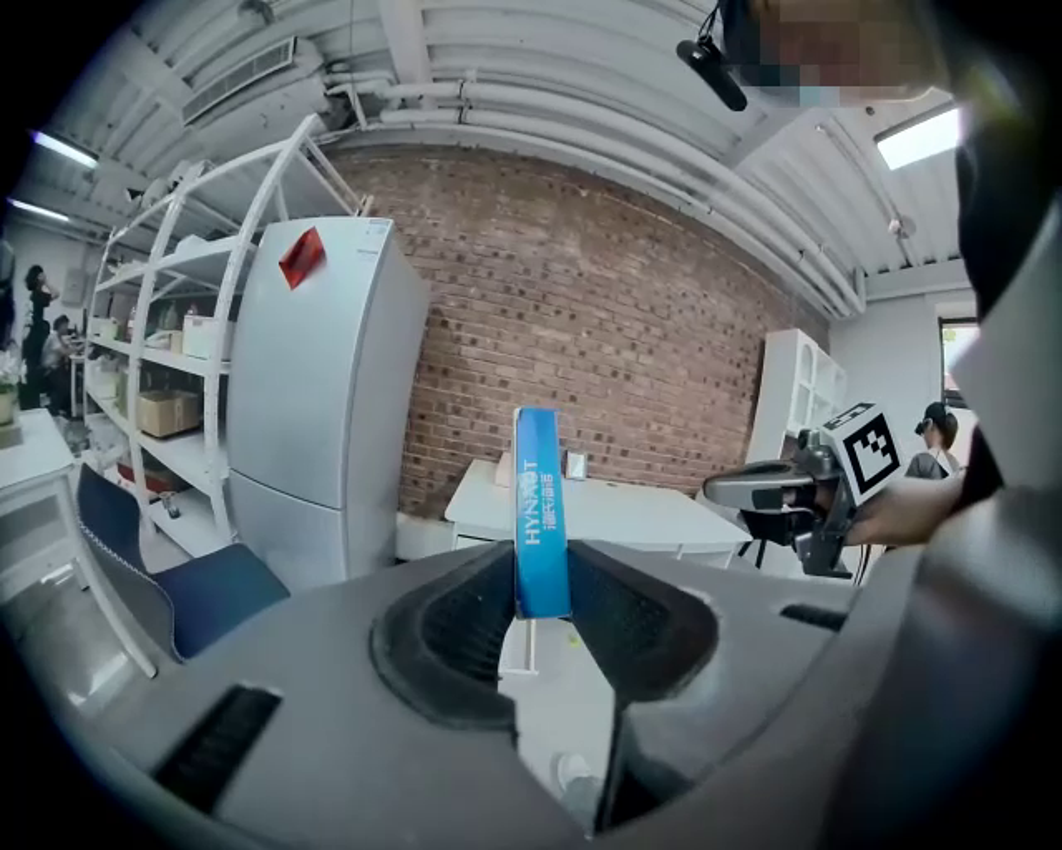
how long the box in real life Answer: 10.5 cm.
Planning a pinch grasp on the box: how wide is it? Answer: 2.3 cm.
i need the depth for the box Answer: 11.3 cm.
